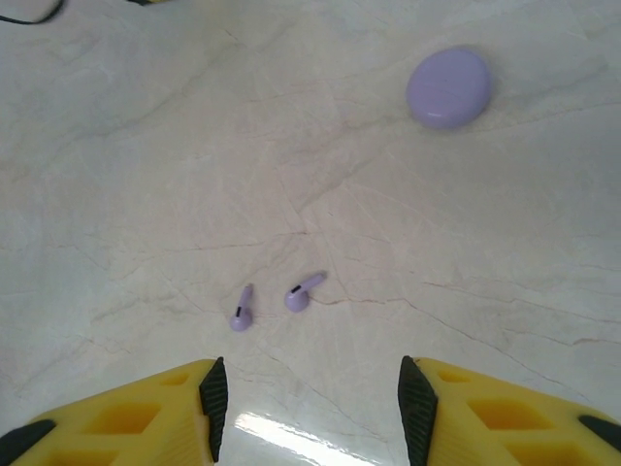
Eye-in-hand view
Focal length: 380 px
If the wrist camera were remounted upside down, on which side of the gripper would the lilac earbud located at <240, 320> show up in its photos, right or left?
Right.
Within the frame, could more equal-width items be lined up side by side to the right of the lilac charging case located at <449, 86> than to its left?
No.
Coming at the lilac earbud located at <240, 320> from the side nearest the gripper: is that from the right or left in the image?
Right.
